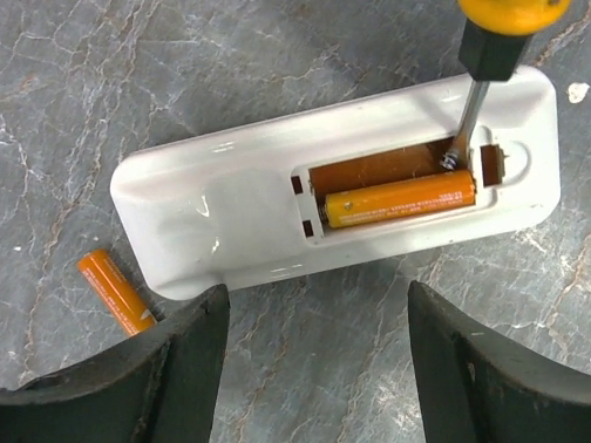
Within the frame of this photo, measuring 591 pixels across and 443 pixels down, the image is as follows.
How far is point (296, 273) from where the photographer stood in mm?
146

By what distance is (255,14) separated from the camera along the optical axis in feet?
0.501

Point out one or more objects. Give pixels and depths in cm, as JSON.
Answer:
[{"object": "orange-handled screwdriver", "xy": [503, 4], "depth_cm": 7.6}, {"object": "white remote control", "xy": [224, 202], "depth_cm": 13.7}]

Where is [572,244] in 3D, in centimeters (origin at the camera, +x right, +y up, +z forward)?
(9.4, -0.8, 14.9)

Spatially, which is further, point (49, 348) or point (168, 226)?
point (49, 348)

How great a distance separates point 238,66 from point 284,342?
0.313 feet

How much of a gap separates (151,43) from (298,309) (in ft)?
0.335

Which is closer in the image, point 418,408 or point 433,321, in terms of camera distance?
point 433,321

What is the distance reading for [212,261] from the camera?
143 mm

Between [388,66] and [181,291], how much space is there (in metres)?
0.099

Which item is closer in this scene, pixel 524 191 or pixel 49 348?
pixel 524 191

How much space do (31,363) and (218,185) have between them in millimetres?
104

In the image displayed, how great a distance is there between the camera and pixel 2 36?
0.162 m

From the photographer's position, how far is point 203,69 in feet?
0.511

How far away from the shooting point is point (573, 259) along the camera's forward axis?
5.87 inches

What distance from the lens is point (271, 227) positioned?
0.138 metres

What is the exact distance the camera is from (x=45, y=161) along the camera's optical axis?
0.539ft

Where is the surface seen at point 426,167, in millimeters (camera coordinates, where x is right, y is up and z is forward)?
(39, 16, 136)
